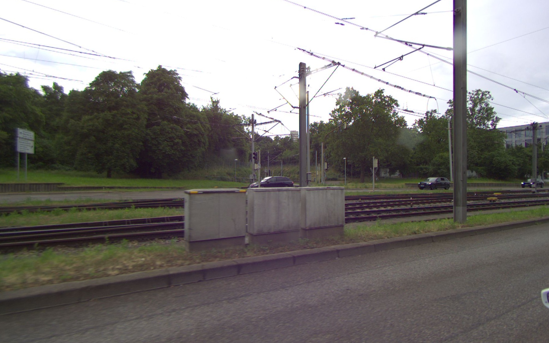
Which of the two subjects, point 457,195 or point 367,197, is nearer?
point 457,195

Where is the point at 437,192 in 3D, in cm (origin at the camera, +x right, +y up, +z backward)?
(1432, -176, -2563)

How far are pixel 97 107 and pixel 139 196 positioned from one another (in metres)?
19.2

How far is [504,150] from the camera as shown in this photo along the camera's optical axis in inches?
2625

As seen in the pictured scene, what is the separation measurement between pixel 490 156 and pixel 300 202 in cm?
6622

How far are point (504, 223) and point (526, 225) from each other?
820mm

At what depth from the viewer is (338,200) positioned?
676cm

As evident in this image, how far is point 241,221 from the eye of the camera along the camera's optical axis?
5497mm

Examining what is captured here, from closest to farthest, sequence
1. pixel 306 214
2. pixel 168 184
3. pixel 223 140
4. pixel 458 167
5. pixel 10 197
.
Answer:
pixel 306 214 < pixel 458 167 < pixel 10 197 < pixel 168 184 < pixel 223 140

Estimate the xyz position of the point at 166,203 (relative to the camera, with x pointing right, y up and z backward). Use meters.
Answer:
(-5.43, -1.58, -14.66)

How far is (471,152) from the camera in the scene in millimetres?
56380

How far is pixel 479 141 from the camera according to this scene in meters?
62.6

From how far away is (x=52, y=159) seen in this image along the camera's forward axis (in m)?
40.0

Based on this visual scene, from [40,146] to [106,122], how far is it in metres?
14.7

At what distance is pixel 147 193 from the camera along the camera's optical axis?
21531 mm

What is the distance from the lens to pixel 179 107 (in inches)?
1527

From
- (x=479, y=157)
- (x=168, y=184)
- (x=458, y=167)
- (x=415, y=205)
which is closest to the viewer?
(x=458, y=167)

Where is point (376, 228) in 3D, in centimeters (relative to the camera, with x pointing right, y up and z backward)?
(248, -134, -711)

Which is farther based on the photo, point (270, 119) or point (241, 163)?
point (241, 163)

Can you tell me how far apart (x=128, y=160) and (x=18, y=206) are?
19.3 meters

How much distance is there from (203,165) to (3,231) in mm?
46944

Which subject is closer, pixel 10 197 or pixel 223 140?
pixel 10 197

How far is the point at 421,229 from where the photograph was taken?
24.1 ft
